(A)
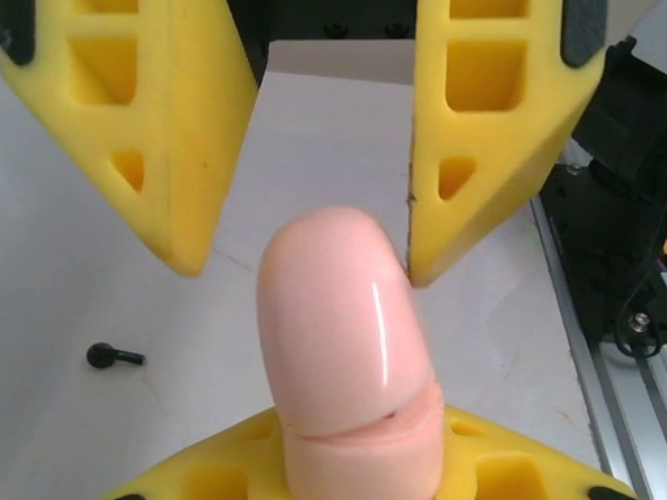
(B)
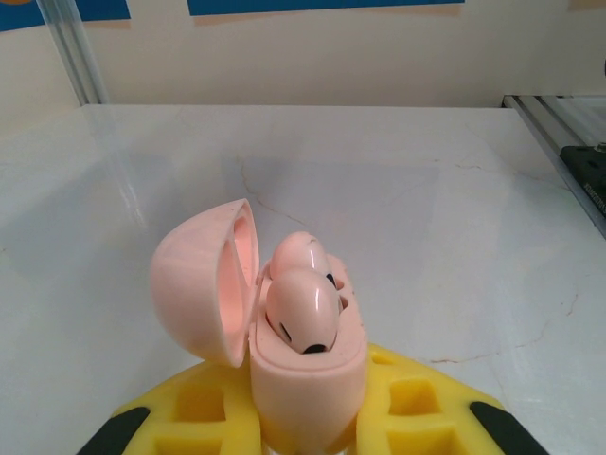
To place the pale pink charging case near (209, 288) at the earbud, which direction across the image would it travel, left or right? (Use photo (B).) Right
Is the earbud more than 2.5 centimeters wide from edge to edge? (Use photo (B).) No
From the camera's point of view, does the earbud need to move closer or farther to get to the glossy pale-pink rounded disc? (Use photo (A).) Closer
